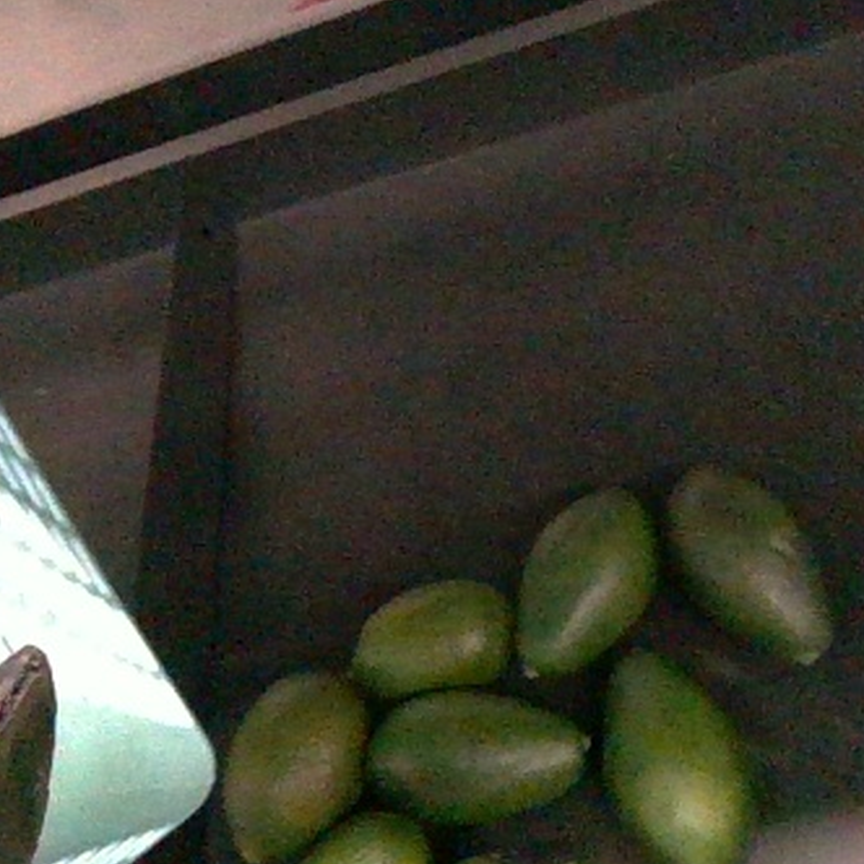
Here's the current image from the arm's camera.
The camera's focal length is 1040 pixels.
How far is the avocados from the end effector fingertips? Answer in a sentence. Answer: Distance from the claw tips to the avocados is estimated at 36.6 cm.
